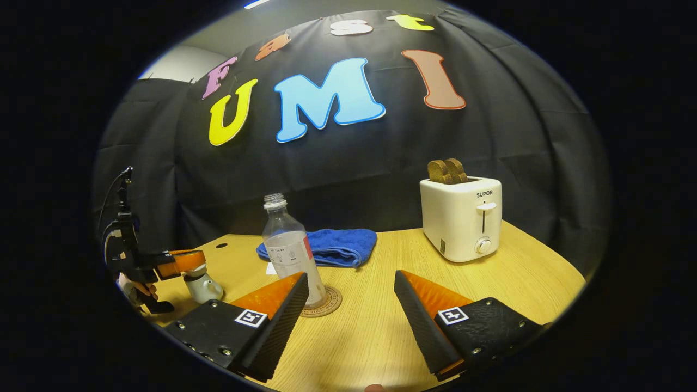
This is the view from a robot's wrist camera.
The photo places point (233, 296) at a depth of 23 centimetres.
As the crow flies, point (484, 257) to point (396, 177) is 31 centimetres.
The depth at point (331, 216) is 52 centimetres.
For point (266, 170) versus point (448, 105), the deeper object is point (266, 170).
